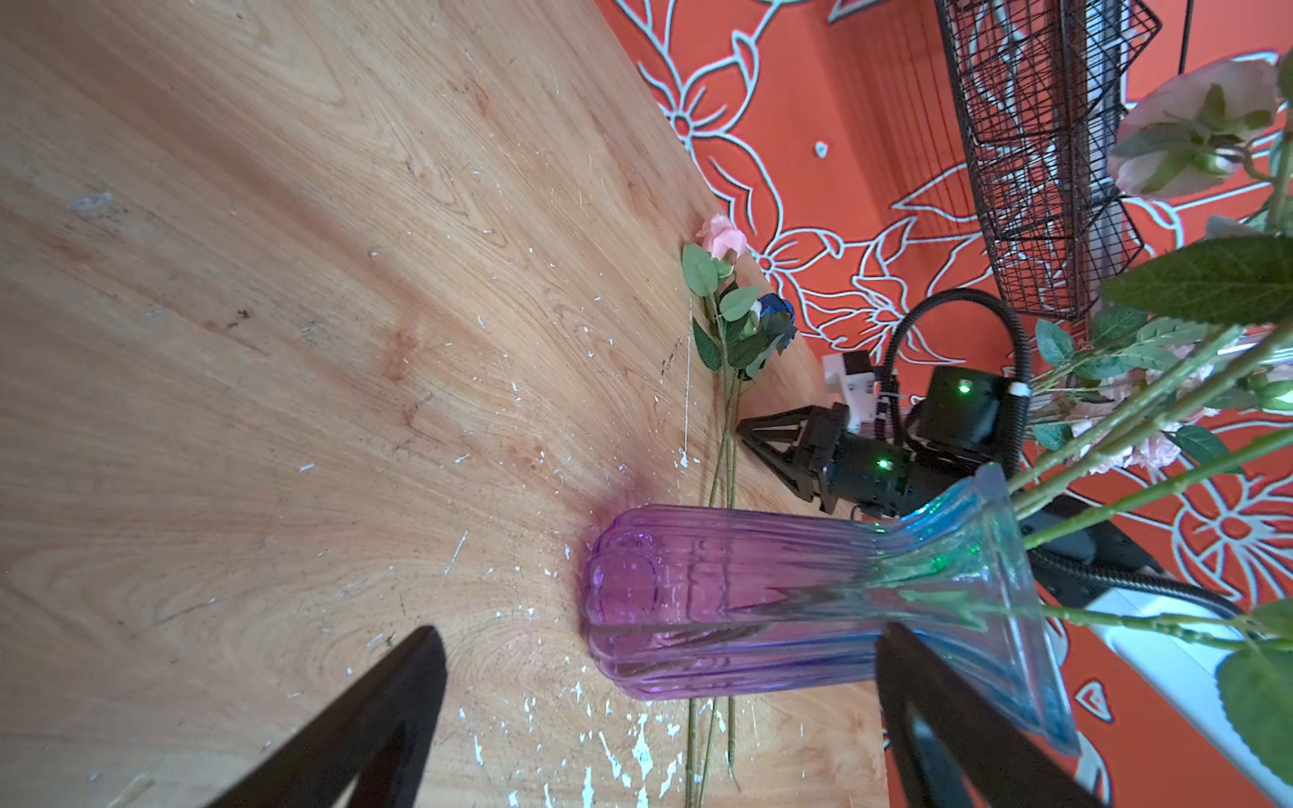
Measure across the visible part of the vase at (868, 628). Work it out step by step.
True size ~ 20.6 cm
Edges: (597, 661), (1036, 609)
Size in the image = sqrt((1036 - 597)**2 + (661 - 609)**2) = 442 px
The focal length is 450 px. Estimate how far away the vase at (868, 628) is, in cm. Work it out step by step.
Distance = focal length * true size / size in the image = 450 * 20.6 / 442 = 21.0 cm
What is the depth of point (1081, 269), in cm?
61.2
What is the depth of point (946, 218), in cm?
60.9
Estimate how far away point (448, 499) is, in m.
0.226
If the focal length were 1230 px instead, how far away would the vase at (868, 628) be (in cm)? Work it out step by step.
Distance = focal length * true size / size in the image = 1230 * 20.6 / 442 = 57.3 cm
